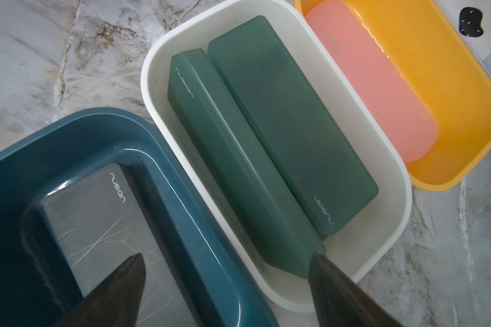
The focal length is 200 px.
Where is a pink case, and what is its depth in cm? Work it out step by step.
Location: (371, 80)
Edges: (323, 1), (427, 152)
Span in the image = sqrt((427 - 323)**2 + (152 - 1)**2) = 183 px
True span ~ 21.7 cm
Depth = focal length * true span / span in the image = 200 * 21.7 / 183 = 23.7 cm
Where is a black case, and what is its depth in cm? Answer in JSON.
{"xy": [98, 216], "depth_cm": 16.8}
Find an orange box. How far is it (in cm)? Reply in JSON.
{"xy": [452, 70], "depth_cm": 23.0}
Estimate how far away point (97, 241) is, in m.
0.17
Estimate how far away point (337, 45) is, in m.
0.24
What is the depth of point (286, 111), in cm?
18.0
